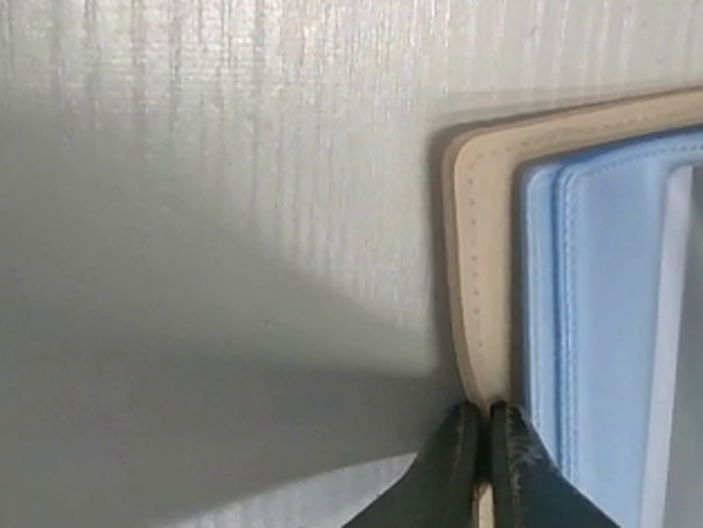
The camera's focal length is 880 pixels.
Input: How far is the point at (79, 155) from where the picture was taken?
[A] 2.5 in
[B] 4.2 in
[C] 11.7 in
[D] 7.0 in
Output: [B] 4.2 in
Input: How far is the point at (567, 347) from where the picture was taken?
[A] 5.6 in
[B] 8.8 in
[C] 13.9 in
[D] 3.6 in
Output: [A] 5.6 in
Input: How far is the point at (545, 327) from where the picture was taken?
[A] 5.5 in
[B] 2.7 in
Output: [A] 5.5 in
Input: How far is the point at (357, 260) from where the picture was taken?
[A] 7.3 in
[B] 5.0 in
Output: [B] 5.0 in
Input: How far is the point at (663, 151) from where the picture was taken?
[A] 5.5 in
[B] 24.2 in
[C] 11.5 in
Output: [A] 5.5 in
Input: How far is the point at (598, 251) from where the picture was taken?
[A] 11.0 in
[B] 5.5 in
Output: [B] 5.5 in
